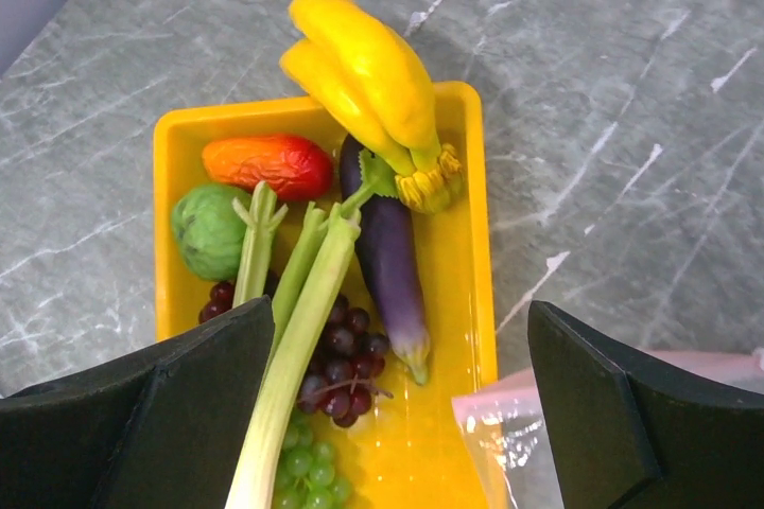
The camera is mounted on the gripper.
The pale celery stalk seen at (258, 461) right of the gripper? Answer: Nope.
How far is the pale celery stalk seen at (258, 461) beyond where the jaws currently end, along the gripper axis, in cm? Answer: 0.7 cm.
